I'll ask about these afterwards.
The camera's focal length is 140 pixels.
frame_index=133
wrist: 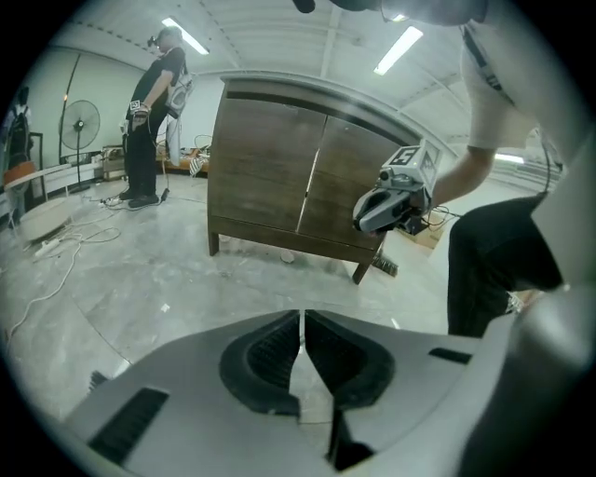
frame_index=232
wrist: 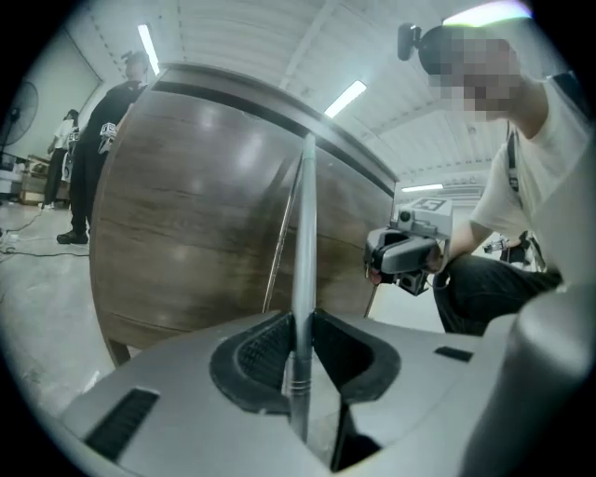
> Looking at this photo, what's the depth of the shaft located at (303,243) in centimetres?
12 cm.
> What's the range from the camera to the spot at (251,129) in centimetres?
23 cm.
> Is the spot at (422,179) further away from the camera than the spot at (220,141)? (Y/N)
Y.
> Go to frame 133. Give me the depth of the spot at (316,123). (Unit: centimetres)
40 cm.
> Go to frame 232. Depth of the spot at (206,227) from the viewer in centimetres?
22 cm.
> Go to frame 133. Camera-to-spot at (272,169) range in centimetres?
47 cm.
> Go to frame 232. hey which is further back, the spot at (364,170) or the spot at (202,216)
The spot at (364,170).
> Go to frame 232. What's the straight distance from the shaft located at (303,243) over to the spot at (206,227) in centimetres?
19 cm.
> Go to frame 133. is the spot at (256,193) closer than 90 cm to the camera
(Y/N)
Y.
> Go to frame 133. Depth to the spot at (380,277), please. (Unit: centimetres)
83 cm.
